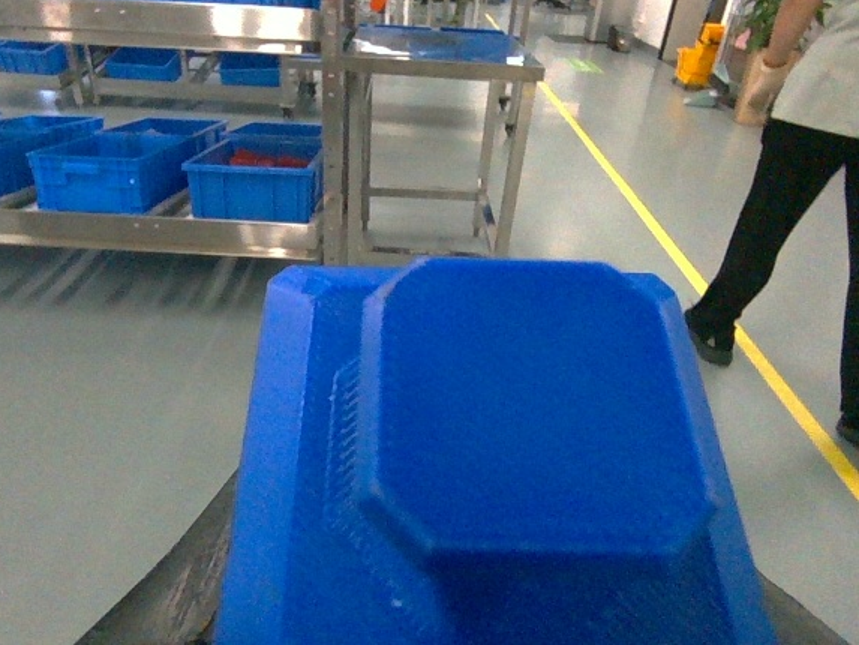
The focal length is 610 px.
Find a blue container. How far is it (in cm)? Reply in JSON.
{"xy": [227, 191], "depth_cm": 166.0}
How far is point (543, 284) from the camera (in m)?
0.066
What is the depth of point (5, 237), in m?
1.707
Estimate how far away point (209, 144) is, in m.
2.224
